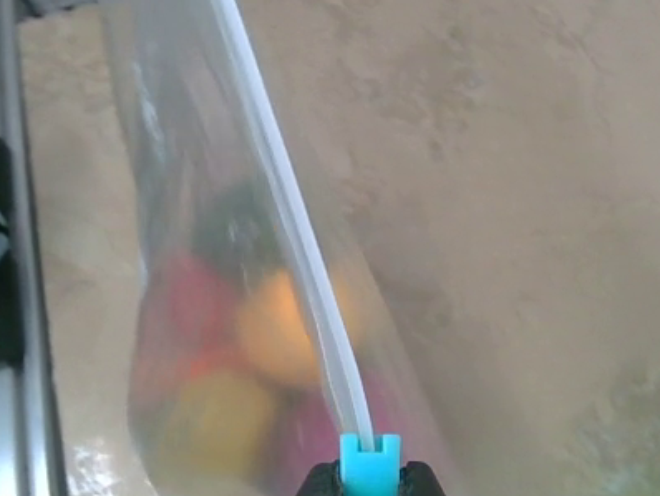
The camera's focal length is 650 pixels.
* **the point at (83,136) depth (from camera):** 21.0 inches
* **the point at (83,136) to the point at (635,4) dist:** 18.9 inches
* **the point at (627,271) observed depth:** 16.8 inches
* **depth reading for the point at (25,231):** 19.2 inches
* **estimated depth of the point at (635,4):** 22.2 inches
